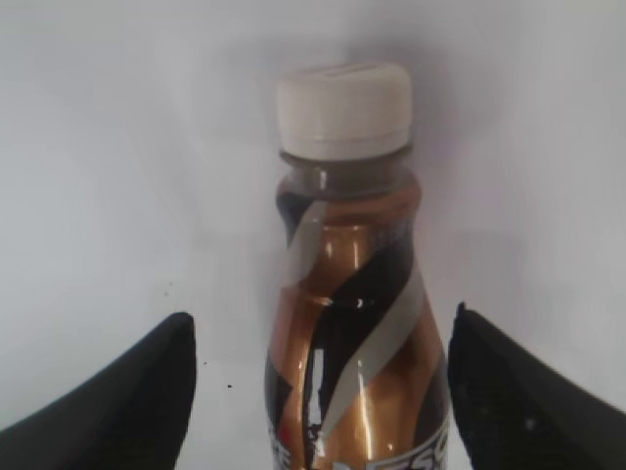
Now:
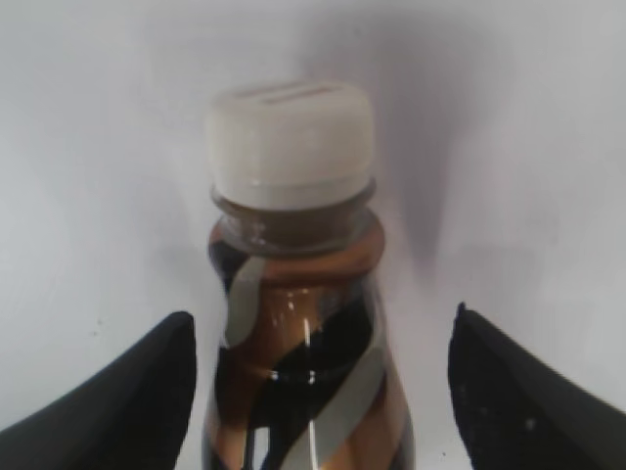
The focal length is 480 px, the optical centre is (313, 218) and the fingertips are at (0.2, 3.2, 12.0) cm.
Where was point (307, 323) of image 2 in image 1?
[358, 257]
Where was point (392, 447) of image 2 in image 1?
[429, 375]
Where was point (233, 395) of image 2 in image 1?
[295, 324]
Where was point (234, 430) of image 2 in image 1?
[295, 354]
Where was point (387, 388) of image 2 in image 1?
[424, 322]
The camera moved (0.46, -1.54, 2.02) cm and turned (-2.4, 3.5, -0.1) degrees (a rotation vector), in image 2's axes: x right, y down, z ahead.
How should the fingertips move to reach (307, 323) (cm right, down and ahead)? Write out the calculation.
Match in image 1: (358, 257)
Lens distortion: small
Corrected for the turn = (358, 257) rotated by (2.4, -3.5, 0.1) degrees = (328, 237)
Shift in y = 237 - 323 = -86 px
Pixels from centre = 237 - 218 = 19 px
Depth = (focal length * move down - pixels from centre * move ahead) / shift = (480 * (-1.54) - 19 * 2.02) / (-86) = (-739.2 - 38.38) / (-86) = -777.58 / (-86) = 9.0 cm
Right of the camera = (x - centre x) * depth / focal length = (307 - 313) * 9.0 / 480 = -0.1 cm
Down from the camera = (y - centre y) * depth / focal length = (323 - 218) * 9.0 / 480 = 2.0 cm
Offset = (right, down, depth) - fingertips = (-0.1, 2.0, 9.0) - (0.2, 3.2, 12.0) = (-0.3, -1.2, -3.0) cm
Between the fingers? no
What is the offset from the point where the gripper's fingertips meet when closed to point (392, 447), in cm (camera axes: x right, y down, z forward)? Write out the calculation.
Match in image 1: (429, 375)
Lens distortion: small
Corrected for the turn = (429, 375) rotated by (2.4, -3.5, 0.1) degrees = (397, 351)
Shift in y = 351 - 447 = -96 px
Pixels from centre = 351 - 218 = 133 px
Depth = (focal length * move down - pixels from centre * move ahead) / shift = (480 * (-1.54) - 133 * 2.02) / (-96) = (-739.2 - 268.66) / (-96) = -1007.86 / (-96) = 10.5 cm
Right of the camera = (x - centre x) * depth / focal length = (392 - 313) * 10.5 / 480 = 1.7 cm
Down from the camera = (y - centre y) * depth / focal length = (447 - 218) * 10.5 / 480 = 5.0 cm
Offset = (right, down, depth) - fingertips = (1.7, 5.0, 10.5) - (0.2, 3.2, 12.0) = (1.5, 1.8, -1.5) cm
Between the fingers? maybe
